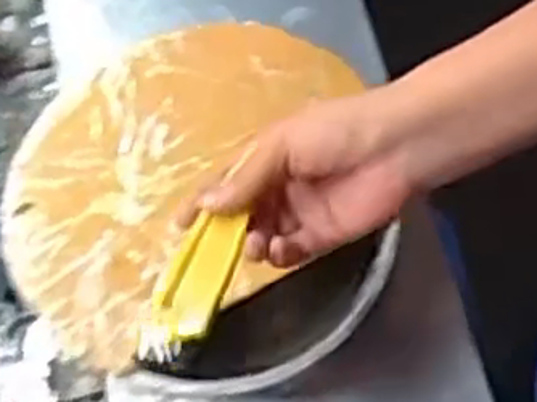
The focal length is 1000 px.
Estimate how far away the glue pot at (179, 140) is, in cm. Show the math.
Endpoints: (315, 43), (60, 352)
True size ≈ 26.6 cm
Size in the image = √((315 − 60)² + (352 − 43)²) = 401 px
Depth = focal length × true size ÷ size in the image = 1000 × 26.6 ÷ 401 = 66.3 cm
